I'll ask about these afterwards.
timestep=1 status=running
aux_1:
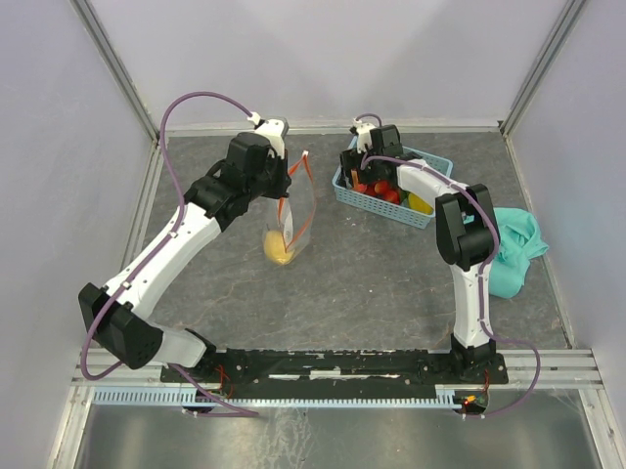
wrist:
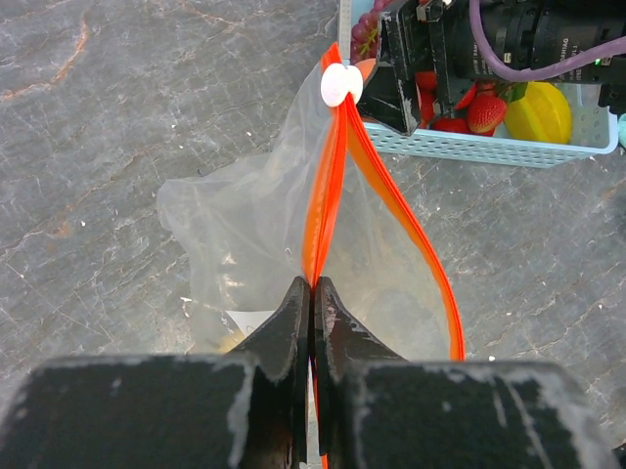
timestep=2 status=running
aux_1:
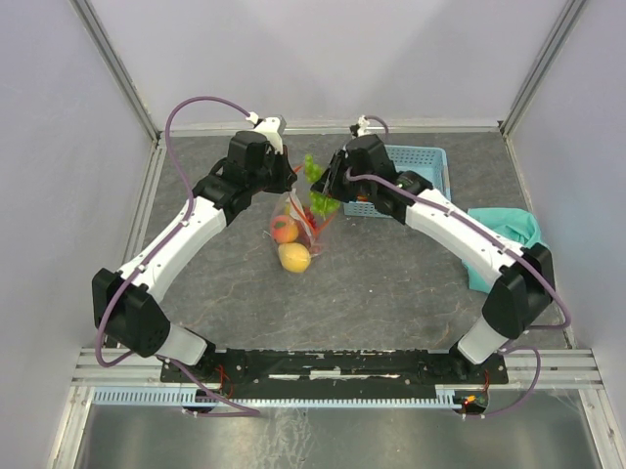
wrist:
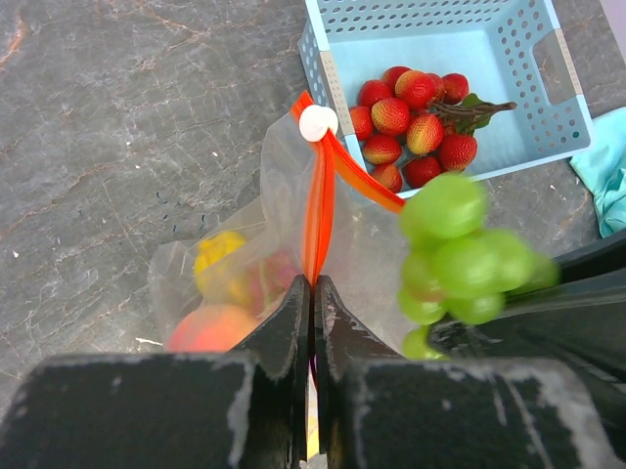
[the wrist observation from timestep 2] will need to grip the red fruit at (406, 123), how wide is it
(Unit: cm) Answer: 3.8
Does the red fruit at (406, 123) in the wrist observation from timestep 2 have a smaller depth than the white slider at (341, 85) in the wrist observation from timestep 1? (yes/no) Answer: no
